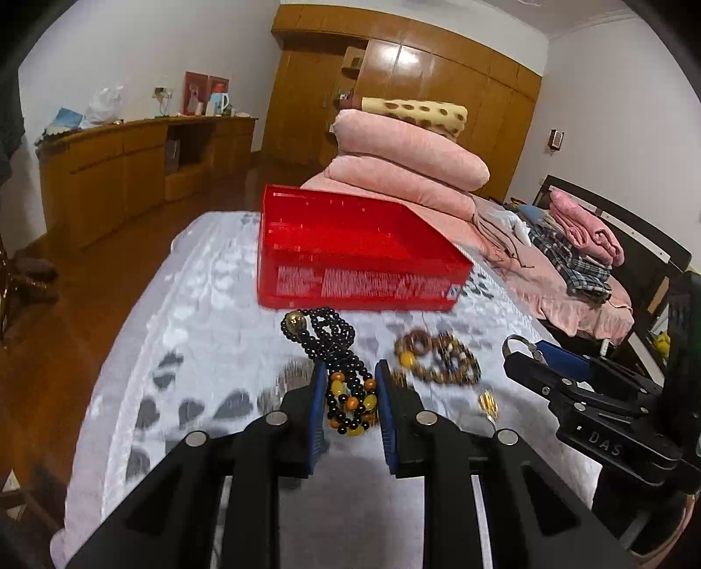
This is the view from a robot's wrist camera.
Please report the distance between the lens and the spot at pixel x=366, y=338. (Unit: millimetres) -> Its depth is about 257 mm.
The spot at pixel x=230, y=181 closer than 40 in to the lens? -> No.
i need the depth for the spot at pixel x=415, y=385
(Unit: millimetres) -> I'd estimate 221 mm.
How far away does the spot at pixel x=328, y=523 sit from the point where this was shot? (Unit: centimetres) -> 11.5 cm.
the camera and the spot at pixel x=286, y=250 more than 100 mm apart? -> Yes.
